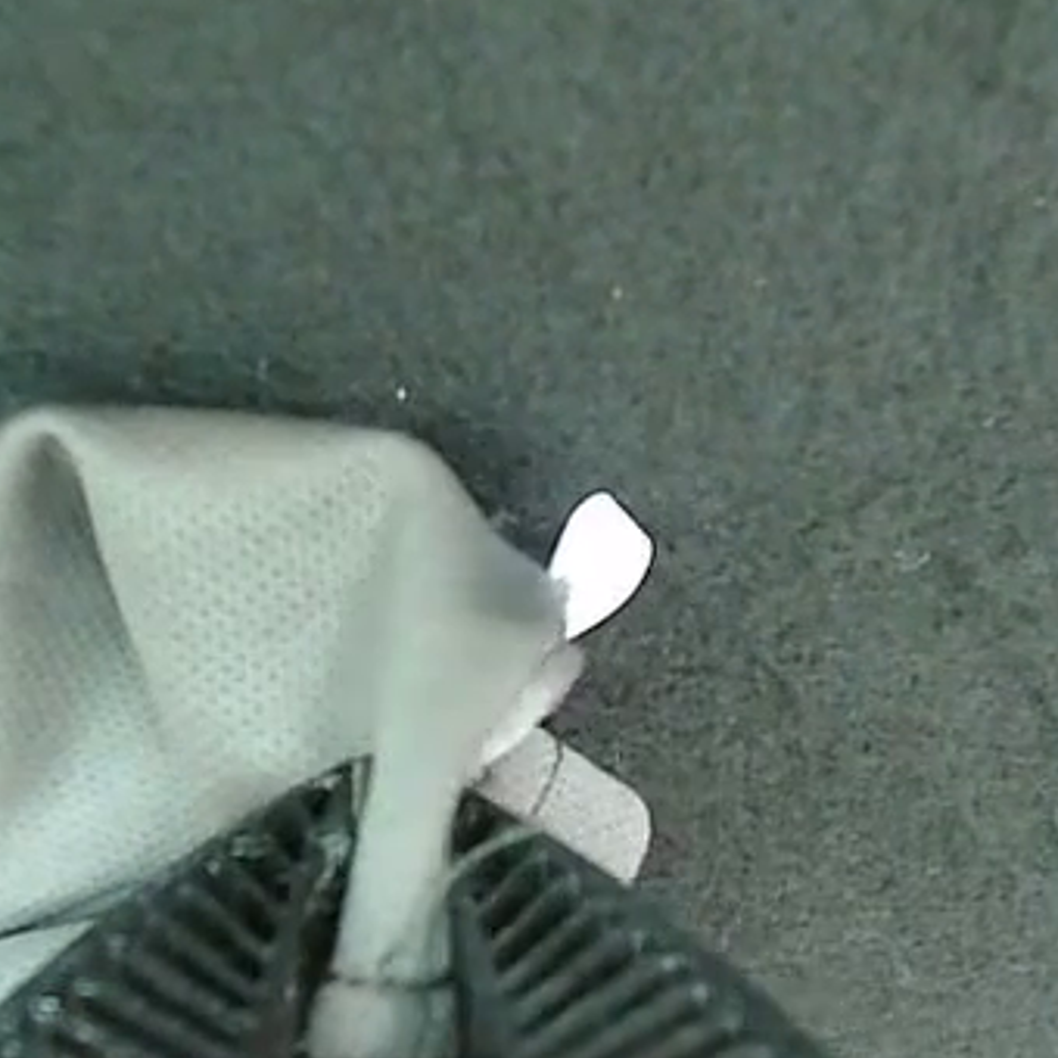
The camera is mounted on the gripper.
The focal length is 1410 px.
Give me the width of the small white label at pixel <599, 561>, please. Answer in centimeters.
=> 1.1 cm
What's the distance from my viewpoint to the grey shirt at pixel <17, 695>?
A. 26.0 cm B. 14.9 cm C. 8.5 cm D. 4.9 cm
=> B. 14.9 cm
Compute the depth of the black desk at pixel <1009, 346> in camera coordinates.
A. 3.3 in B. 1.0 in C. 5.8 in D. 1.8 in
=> C. 5.8 in
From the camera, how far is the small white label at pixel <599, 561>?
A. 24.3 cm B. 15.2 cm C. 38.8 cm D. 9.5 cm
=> B. 15.2 cm
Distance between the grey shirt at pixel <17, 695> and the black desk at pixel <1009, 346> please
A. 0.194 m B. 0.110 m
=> B. 0.110 m
